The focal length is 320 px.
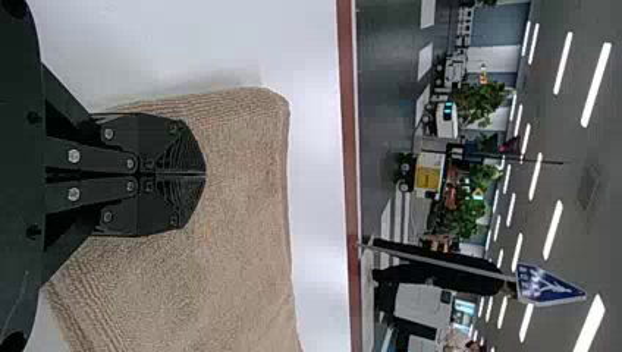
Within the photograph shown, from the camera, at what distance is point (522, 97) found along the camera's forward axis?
716.2 centimetres

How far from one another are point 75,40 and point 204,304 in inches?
7.45

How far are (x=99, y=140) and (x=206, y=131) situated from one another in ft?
0.268

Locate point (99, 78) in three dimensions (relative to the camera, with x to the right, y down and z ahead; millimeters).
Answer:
(-113, -51, 167)

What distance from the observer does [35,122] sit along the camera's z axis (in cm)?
9.8

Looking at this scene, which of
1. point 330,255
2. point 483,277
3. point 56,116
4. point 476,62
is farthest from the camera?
point 476,62

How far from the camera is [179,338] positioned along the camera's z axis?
0.233 metres

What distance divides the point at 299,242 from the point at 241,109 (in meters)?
0.208

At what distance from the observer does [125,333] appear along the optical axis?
18.6 centimetres

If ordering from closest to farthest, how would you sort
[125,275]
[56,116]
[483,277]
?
[56,116]
[125,275]
[483,277]

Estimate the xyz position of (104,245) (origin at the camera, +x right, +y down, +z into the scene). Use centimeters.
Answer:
(-10.8, 3.7, 16.4)

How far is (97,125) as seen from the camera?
13.3cm

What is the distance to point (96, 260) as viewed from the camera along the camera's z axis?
0.160 metres

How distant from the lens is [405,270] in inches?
142.29

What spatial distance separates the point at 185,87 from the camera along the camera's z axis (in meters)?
0.217

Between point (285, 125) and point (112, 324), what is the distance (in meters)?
0.193

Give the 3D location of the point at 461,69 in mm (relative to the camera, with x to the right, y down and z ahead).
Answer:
(3704, -2593, 7790)

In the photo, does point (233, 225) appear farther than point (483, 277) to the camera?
No

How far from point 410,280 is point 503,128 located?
5556 mm

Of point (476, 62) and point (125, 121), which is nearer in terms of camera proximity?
point (125, 121)

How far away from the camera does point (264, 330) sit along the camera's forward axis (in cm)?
32.8

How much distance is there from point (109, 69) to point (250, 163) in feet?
0.378
